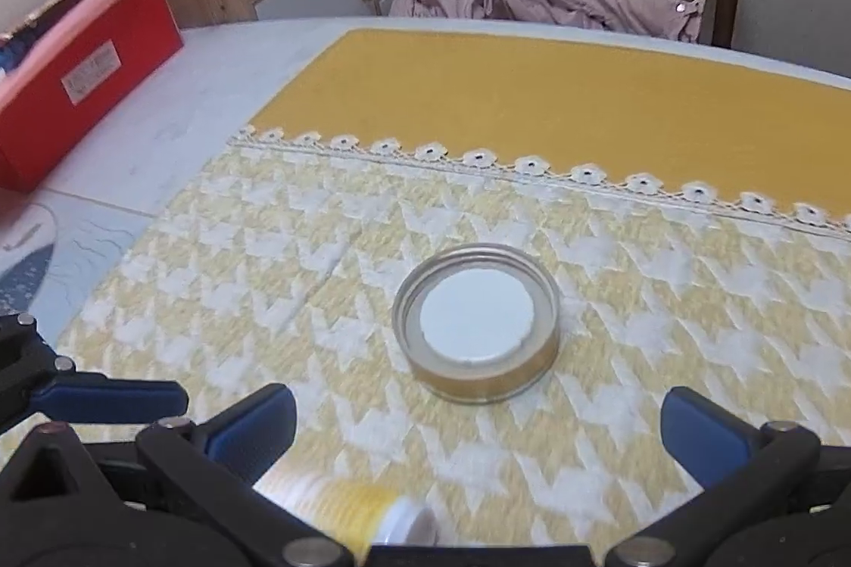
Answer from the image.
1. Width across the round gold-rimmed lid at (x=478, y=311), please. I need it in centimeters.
7.5 cm
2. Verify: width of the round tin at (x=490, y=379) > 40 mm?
yes
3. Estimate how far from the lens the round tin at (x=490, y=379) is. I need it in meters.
0.236 m
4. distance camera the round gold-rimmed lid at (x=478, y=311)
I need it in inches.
10.1 in
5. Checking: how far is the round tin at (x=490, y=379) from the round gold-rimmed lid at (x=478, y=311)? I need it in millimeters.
35 mm
